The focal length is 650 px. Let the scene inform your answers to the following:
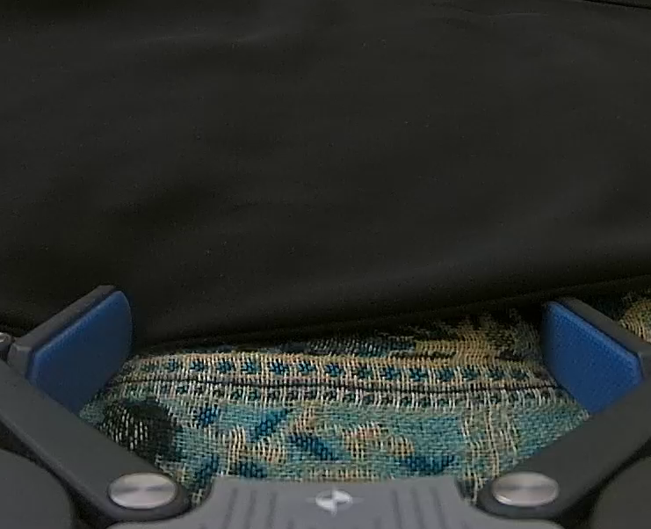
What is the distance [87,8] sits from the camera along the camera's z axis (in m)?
0.245

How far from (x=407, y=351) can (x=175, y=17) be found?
173 millimetres

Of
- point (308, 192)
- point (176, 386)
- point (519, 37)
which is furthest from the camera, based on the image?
point (519, 37)

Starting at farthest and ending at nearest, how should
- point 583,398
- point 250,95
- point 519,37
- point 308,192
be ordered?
point 519,37 > point 250,95 > point 308,192 > point 583,398

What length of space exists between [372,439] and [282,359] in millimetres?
26

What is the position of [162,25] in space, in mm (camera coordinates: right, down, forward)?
(-65, -92, 240)

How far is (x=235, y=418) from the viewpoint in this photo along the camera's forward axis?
0.131m

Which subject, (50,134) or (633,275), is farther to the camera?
(50,134)

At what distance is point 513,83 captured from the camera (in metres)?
0.220

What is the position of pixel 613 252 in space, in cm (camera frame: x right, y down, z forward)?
(7.0, -0.1, 14.9)

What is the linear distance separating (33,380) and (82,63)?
163mm

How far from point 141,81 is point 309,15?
7.7cm

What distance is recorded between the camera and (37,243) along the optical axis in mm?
161

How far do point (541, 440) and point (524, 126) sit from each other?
111 mm

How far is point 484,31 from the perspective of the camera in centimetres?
24.7

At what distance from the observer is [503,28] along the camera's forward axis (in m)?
0.249

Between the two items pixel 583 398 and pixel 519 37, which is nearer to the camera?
pixel 583 398

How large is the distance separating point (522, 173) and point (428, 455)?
0.304 feet

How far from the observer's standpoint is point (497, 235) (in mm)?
165

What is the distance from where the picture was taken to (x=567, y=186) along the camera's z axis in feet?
0.583

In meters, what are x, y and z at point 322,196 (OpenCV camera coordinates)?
(-0.001, -0.018, 0.175)

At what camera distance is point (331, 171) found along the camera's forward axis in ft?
0.599

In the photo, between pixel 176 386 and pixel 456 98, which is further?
pixel 456 98
